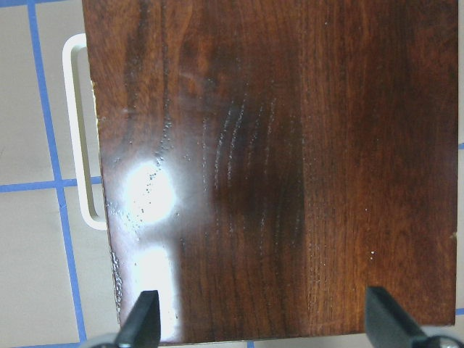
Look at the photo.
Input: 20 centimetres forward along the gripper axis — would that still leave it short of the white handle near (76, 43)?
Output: no
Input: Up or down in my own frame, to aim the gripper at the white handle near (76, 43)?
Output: up
